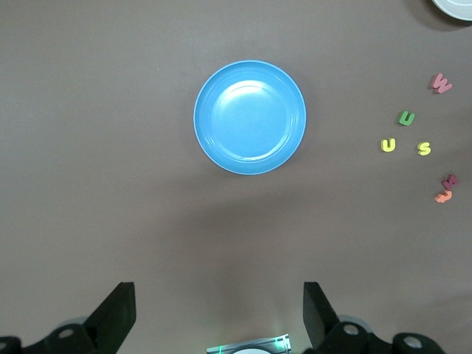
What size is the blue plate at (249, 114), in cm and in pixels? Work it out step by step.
True size: about 19.6 cm
Edges: (250, 60), (250, 174)
Apparent size = 174 - 60 = 114 px
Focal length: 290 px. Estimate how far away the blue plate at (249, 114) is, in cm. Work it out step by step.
Depth = focal length * true size / apparent size = 290 * 19.6 / 114 = 49.9 cm
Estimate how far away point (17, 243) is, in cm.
57.6
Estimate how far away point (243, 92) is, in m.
0.51
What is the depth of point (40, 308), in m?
0.62
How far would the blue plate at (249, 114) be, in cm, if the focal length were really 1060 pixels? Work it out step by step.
Depth = focal length * true size / apparent size = 1060 * 19.6 / 114 = 182.2 cm
